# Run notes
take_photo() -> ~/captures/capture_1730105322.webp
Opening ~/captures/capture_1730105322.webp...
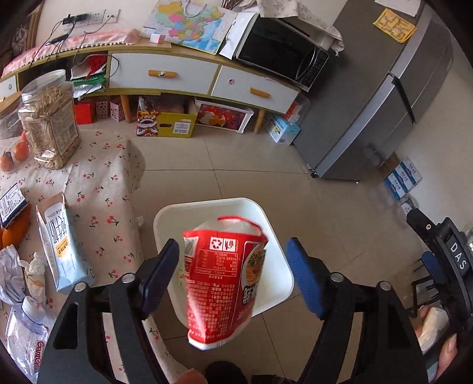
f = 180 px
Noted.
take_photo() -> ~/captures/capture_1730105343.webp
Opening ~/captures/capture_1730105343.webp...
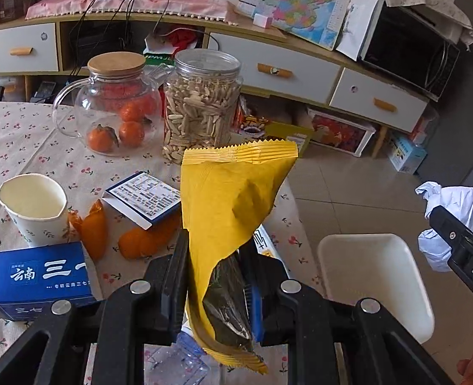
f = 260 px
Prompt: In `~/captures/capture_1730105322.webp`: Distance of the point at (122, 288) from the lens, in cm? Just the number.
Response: 6.9

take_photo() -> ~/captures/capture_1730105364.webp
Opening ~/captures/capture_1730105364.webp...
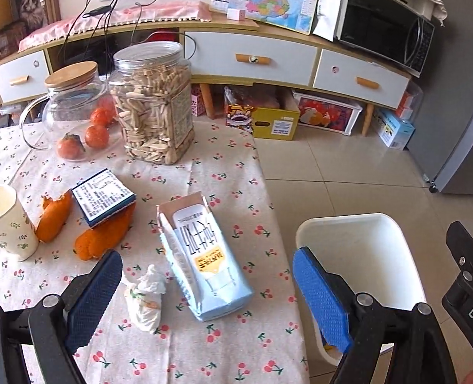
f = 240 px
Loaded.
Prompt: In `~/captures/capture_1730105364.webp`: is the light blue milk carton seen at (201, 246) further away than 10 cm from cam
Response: Yes

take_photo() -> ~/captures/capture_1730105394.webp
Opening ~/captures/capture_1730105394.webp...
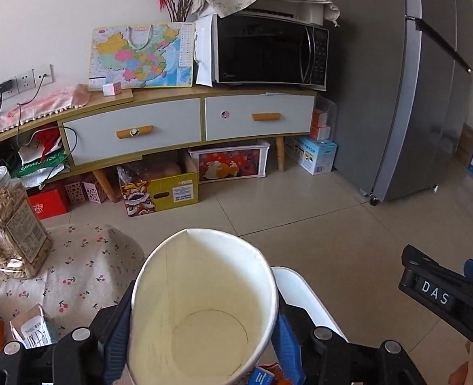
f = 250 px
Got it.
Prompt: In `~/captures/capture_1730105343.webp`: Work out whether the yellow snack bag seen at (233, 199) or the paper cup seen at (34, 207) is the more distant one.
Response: paper cup

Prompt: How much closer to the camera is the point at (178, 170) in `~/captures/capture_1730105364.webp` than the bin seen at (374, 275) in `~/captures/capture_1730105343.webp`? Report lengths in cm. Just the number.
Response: 17.8

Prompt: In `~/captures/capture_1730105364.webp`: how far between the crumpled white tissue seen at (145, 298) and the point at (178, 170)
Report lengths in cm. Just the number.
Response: 17.7

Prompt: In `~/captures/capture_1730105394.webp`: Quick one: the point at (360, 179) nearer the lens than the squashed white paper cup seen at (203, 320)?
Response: No

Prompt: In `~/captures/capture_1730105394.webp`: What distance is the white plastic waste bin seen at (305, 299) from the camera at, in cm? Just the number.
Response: 34.4

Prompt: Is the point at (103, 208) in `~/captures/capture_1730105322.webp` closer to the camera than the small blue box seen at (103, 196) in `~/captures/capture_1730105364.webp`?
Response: No

